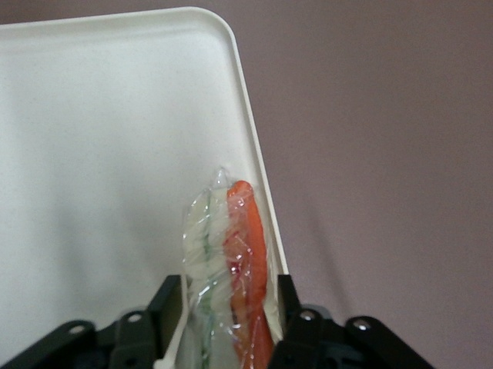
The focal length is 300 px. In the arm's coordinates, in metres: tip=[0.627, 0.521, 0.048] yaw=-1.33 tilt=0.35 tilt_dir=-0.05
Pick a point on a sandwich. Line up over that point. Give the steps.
Sandwich: pixel (232, 246)
Going straight down, the gripper lands at: (230, 282)
Offset right in the picture ≈ 0.001 m
Offset up in the picture ≈ 0.020 m
Picture right, in the arm's axes = (cos(yaw), sin(yaw)) = (cos(-1.33), sin(-1.33)) = (0.238, -0.971)
Picture up, in the arm's axes = (-sin(yaw), cos(yaw)) = (0.971, 0.238)
Move = offset right × picture right + offset up × picture up = 0.001 × (0.238, -0.971) + 0.020 × (0.971, 0.238) = (0.020, 0.004) m
Goal = tip + move = (0.627, 0.521) + (0.020, 0.004) = (0.647, 0.525) m
Length of the move = √(0.020² + 0.004²) = 0.02040 m
Lined up already (within 0.02 m)? 0.02040 ≥ 0.02, so no
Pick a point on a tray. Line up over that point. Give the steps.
Tray: pixel (116, 115)
Going straight down, the gripper lands at: (230, 282)
Offset right in the picture ≈ -0.084 m
Offset up in the picture ≈ 0.118 m
Picture right, in the arm's axes = (cos(yaw), sin(yaw)) = (cos(-1.33), sin(-1.33)) = (0.238, -0.971)
Picture up, in the arm's axes = (-sin(yaw), cos(yaw)) = (0.971, 0.238)
Move = offset right × picture right + offset up × picture up = -0.084 × (0.238, -0.971) + 0.118 × (0.971, 0.238) = (0.095, 0.110) m
Goal = tip + move = (0.627, 0.521) + (0.095, 0.110) = (0.722, 0.631) m
Length of the move = √(0.095² + 0.110²) = 0.145 m
Lined up already (within 0.02 m)? 0.145 ≥ 0.02, so no
